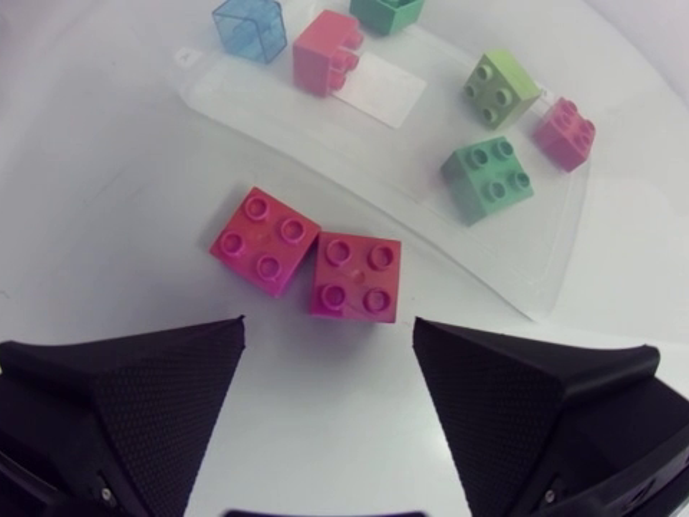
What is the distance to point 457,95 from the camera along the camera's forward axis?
0.163 meters

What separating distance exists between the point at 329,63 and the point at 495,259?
0.402 feet

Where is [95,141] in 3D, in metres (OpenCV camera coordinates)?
(-0.142, -0.065, 0.138)

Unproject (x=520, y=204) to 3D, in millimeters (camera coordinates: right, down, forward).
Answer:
(94, -27, 154)

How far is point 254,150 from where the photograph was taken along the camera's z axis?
0.476ft

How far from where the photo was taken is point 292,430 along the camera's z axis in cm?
12.5

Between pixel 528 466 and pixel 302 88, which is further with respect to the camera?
pixel 302 88

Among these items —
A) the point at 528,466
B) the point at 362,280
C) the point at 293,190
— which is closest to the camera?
the point at 528,466

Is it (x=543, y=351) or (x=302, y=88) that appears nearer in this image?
(x=543, y=351)

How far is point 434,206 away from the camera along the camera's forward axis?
0.487 feet

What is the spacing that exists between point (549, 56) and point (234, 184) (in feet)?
0.823

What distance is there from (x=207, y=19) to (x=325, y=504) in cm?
28.7

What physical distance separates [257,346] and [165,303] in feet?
0.151

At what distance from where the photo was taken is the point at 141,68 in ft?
0.488

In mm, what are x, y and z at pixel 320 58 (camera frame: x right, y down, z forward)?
(-10, -92, 129)

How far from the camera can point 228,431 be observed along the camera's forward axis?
0.122 metres

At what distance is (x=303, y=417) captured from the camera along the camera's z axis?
0.127 metres

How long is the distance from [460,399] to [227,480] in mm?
111

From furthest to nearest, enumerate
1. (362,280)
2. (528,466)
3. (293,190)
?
1. (293,190)
2. (362,280)
3. (528,466)

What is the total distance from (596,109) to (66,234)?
366 mm

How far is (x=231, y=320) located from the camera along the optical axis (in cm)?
9.9

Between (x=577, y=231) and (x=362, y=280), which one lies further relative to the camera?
(x=577, y=231)

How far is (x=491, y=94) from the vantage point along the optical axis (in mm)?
140
